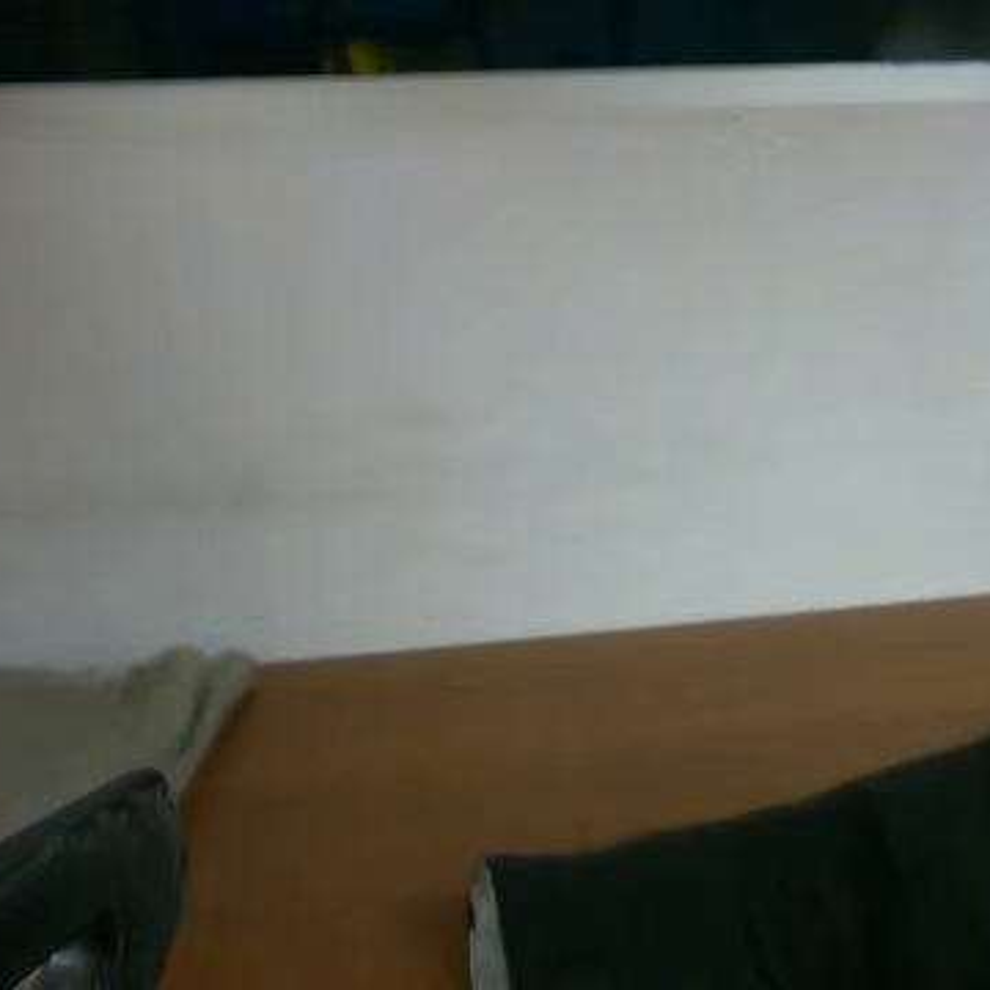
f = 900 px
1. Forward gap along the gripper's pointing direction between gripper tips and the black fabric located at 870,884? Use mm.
I'd say 213 mm.
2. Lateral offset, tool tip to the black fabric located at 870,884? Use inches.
Probably 4.5 in right.
